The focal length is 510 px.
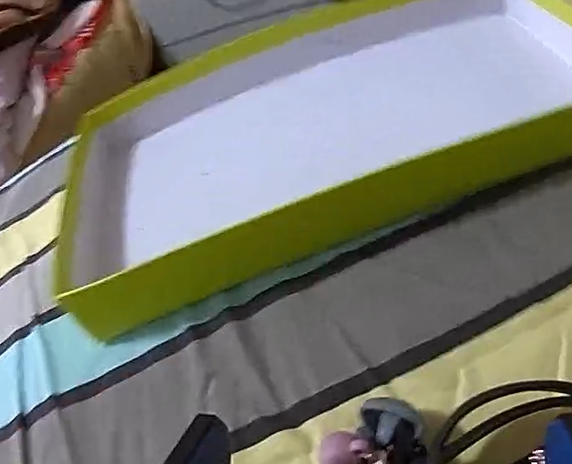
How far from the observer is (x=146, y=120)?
0.300 metres

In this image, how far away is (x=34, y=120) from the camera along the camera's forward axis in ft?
2.372

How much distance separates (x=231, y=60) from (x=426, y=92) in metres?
0.116

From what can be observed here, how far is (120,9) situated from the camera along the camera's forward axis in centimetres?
92.9

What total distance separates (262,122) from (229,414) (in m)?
0.162

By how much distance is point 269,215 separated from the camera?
0.591ft

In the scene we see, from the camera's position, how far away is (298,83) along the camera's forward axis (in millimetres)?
290

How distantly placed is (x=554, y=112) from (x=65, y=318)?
232 mm

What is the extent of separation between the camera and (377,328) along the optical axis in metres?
0.173

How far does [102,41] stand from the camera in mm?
880

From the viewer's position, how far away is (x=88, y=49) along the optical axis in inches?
33.66

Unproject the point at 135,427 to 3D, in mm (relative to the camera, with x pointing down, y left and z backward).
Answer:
(72, 60, -178)

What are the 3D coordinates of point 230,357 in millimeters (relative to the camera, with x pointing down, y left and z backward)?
(46, 22, -184)

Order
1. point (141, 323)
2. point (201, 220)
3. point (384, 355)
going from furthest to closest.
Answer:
point (201, 220)
point (141, 323)
point (384, 355)

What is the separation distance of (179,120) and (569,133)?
21.9 centimetres

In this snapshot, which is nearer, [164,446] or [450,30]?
[164,446]

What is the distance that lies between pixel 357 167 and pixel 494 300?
9.1 cm

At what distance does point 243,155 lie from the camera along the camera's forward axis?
0.259 metres

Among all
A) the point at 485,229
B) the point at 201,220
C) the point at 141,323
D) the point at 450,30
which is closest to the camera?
the point at 485,229

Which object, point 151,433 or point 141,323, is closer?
point 151,433

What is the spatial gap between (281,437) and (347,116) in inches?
6.40

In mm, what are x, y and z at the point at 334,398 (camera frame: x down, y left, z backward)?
(55, -15, -161)

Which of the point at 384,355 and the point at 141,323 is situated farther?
the point at 141,323
